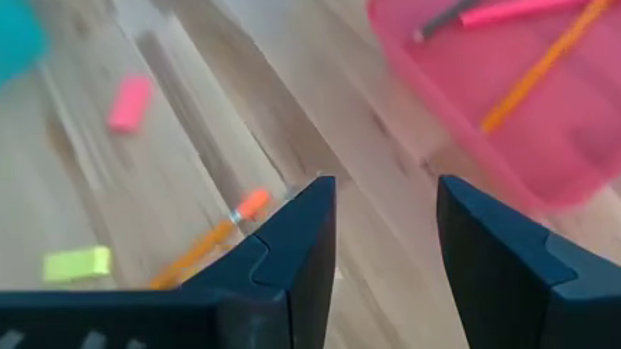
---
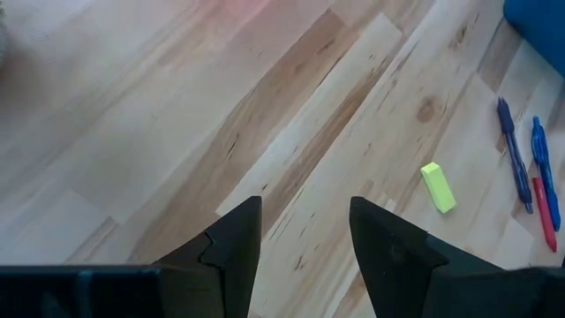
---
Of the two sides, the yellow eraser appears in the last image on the right.
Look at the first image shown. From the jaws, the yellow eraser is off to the left as seen in the photo.
